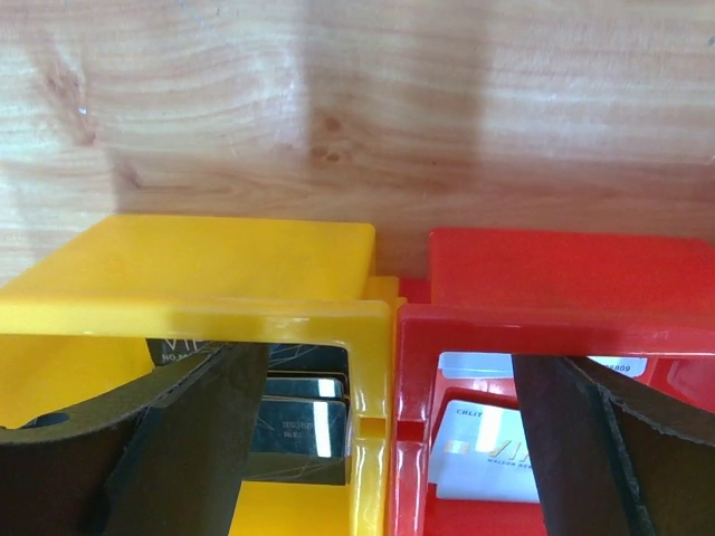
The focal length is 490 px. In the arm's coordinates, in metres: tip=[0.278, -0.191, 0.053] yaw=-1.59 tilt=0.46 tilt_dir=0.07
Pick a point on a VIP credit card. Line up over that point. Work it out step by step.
VIP credit card: at (480, 468)
Spot straight below the gripper: (388, 329)
Gap right in the picture ≈ 0.043 m
Gap up in the picture ≈ -0.099 m
Picture right, in the arm's axes = (cos(yaw), sin(yaw)) = (cos(-1.59), sin(-1.59)) = (-0.019, -1.000)
Picture up, in the arm's axes = (-sin(yaw), cos(yaw)) = (1.000, -0.019)
Move = gap right × picture right + gap up × picture up = 0.043 × (-0.019, -1.000) + (-0.099) × (1.000, -0.019) = (-0.100, -0.041) m
New position = tip + move = (0.278, -0.191) + (-0.100, -0.041) = (0.178, -0.232) m
Length of the move = √((-0.100)² + (-0.041)²) = 0.108 m
Already lined up (within 0.02 m)? 0.108 ≥ 0.02, so no
